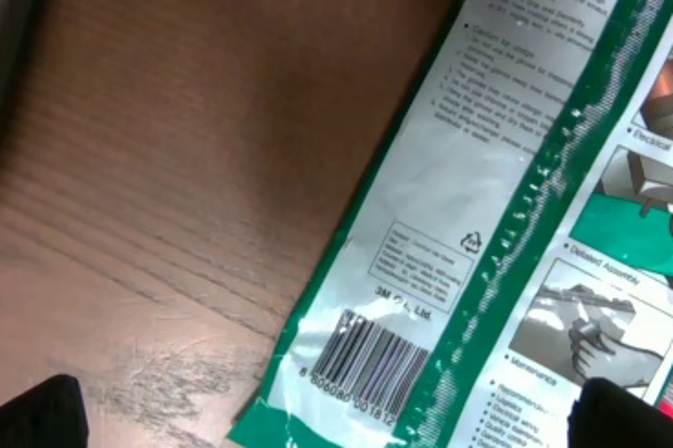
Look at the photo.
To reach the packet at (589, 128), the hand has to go right.
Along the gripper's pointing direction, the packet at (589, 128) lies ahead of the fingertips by 13.6 cm.
